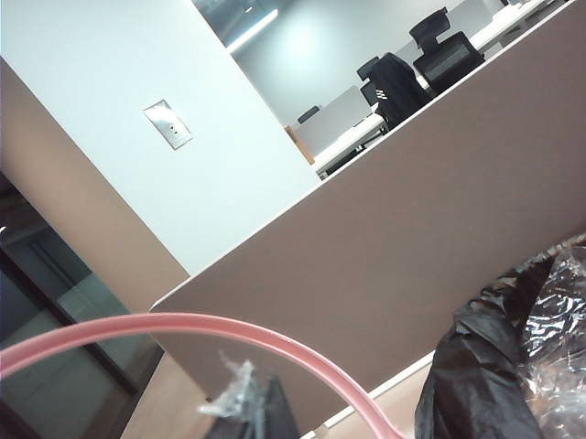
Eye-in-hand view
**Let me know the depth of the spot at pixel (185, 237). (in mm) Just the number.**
1829

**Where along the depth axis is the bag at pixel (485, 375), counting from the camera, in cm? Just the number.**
21.1

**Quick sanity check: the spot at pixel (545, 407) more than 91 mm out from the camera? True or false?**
true

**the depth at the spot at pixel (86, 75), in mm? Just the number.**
1731

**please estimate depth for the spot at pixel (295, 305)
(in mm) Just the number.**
622

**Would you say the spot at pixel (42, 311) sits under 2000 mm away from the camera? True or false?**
false

